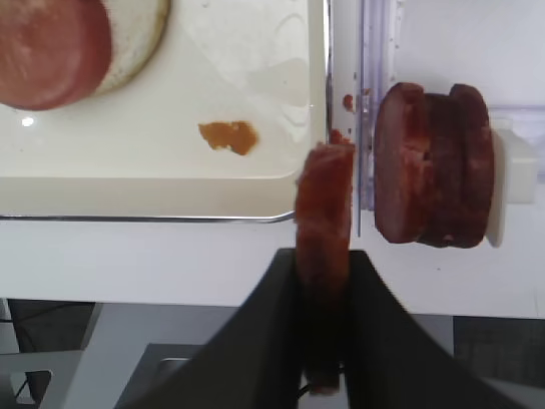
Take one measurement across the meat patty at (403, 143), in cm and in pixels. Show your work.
Actual size ~ 5.7 cm
Edge pixels: (402, 83), (405, 242)
Size in the image = sqrt((405 - 402)**2 + (242 - 83)**2) = 159 px
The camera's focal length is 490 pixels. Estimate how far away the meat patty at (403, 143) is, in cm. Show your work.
Depth = focal length * actual size / size in the image = 490 * 5.7 / 159 = 17.6 cm
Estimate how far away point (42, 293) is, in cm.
25.6
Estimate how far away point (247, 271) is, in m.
0.244
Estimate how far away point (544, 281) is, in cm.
23.6
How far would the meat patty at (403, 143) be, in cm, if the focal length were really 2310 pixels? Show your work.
Depth = focal length * actual size / size in the image = 2310 * 5.7 / 159 = 82.8 cm
